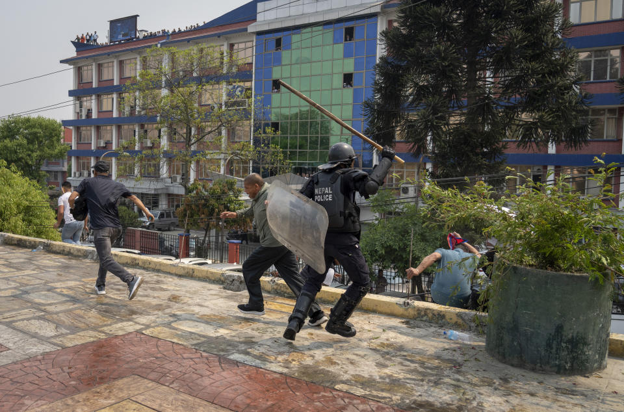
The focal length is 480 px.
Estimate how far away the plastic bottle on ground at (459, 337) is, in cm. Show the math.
Endpoints: (443, 333), (471, 338)
Real span ≈ 26.7 cm
Apparent span = √((471 - 443)² + (338 - 333)²) = 28 px
Depth = focal length × real span / apparent span = 480 × 26.7 / 28 = 457.7 cm
